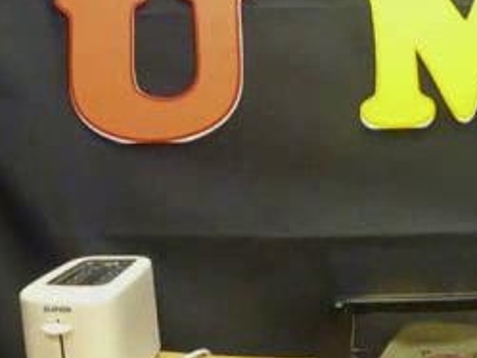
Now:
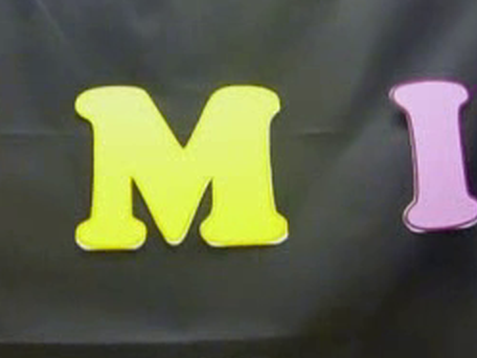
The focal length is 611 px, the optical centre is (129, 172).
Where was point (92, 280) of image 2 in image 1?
[375, 166]
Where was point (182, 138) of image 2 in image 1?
[463, 9]
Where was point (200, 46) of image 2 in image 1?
out of view
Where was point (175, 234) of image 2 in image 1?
[464, 111]
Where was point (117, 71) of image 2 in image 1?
out of view
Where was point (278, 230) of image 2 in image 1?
out of view
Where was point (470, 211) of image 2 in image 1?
out of view
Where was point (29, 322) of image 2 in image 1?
[316, 214]
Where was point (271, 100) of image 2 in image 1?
out of view
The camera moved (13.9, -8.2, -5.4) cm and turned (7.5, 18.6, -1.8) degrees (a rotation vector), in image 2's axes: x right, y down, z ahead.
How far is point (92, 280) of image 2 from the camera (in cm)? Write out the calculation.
Same point in image 1: (375, 166)
Lens distortion: too large to triangulate
Depth by eye ≈ 94.0 cm
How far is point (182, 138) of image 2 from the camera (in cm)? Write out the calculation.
Same point in image 1: (463, 9)
Lens distortion: too large to triangulate
Depth by eye ≈ 100.1 cm
